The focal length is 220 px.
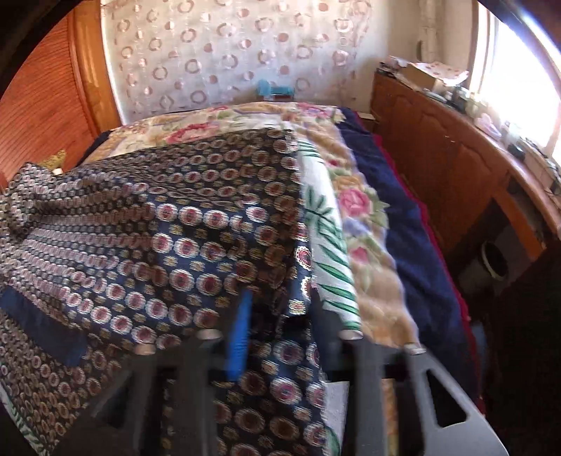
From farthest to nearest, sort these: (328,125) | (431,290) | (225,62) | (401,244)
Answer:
(225,62) → (328,125) → (401,244) → (431,290)

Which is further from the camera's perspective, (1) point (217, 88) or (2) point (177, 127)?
(1) point (217, 88)

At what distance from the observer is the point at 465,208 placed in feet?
2.55

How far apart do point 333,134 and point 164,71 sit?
5.380ft

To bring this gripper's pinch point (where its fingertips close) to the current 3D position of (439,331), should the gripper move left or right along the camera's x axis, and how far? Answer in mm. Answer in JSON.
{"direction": "right", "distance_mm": 382}

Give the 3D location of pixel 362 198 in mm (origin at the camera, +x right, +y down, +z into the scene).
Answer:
(255, -130, 627)

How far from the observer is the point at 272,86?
1.49 meters

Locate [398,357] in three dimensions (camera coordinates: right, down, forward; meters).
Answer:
(0.042, 0.042, 0.060)

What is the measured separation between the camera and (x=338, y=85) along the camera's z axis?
1.47 meters

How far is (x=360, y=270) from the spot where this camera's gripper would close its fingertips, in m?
0.40

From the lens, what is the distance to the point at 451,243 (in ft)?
3.00

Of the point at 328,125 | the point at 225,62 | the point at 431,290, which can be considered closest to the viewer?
the point at 431,290

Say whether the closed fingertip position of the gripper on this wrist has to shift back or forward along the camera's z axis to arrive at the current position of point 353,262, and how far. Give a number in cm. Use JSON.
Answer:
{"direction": "forward", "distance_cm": 36.5}

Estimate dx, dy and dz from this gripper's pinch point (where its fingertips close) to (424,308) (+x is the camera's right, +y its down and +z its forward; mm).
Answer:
(349, 128, 294)

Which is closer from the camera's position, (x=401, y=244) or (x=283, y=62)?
(x=401, y=244)

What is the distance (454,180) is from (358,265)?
870mm

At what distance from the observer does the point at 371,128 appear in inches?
64.36

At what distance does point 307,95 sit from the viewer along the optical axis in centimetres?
156.8

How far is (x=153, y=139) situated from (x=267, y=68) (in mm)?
1155

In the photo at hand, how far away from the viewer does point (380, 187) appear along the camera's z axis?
67.4 centimetres

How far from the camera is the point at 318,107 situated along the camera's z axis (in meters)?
1.07

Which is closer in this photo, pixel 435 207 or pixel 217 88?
pixel 435 207

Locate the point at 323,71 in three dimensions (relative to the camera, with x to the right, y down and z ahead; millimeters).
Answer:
(364, -1408, 1379)

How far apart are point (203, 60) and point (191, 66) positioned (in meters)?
0.12

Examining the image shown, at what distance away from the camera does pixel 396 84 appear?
111.3 cm

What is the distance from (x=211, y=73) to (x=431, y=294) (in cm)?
203.1

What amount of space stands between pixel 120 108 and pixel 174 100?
0.63m
